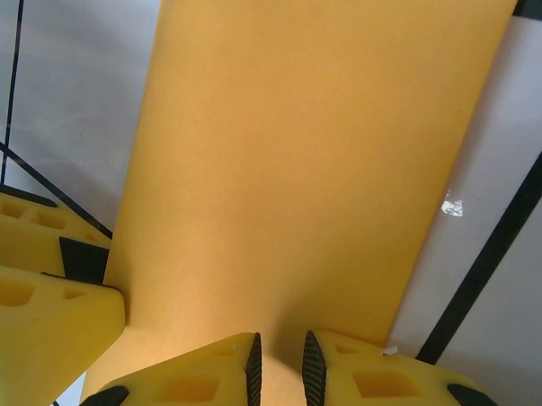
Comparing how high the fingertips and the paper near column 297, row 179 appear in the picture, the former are lower.
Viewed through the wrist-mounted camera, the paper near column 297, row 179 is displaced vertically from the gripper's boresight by 4.2 cm up.
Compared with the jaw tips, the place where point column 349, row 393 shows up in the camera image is lower.
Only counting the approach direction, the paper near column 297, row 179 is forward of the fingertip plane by 1.4 cm.
